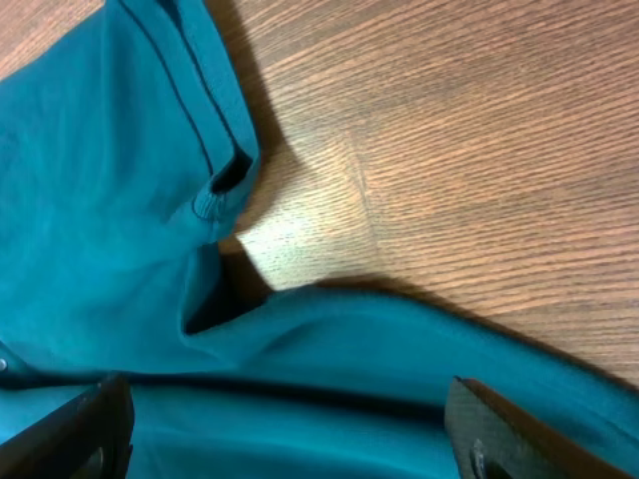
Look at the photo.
What's the distance to the spot at pixel (329, 403) from the camera position? (Unit: mm) Answer: 245 millimeters, roughly.
I want to know how far the spot at pixel (313, 39) is from the camera. (Unit: mm) Answer: The depth is 207 millimeters.
In this picture, how far from the camera is the spot at pixel (330, 210)? (Unit: mm) Answer: Close to 223 millimeters.
How far do you reckon the spot at pixel (11, 36) is from the spot at pixel (117, 401)? (Unit: mm) Answer: I'd say 334 millimeters.
